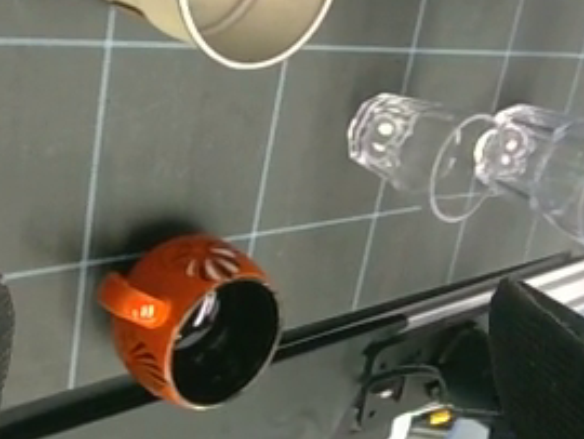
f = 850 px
I'm about to grab the orange mug. How wide is it?
8.0 cm
